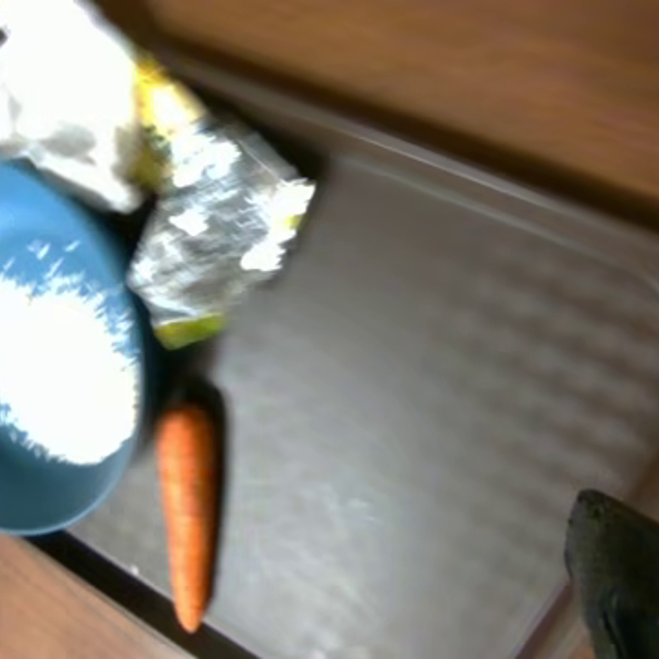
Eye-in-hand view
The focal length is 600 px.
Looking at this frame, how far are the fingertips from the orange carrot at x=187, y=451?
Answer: 21.4 centimeters
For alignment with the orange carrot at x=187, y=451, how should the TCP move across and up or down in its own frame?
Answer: left 4.1 centimeters and down 11.2 centimeters
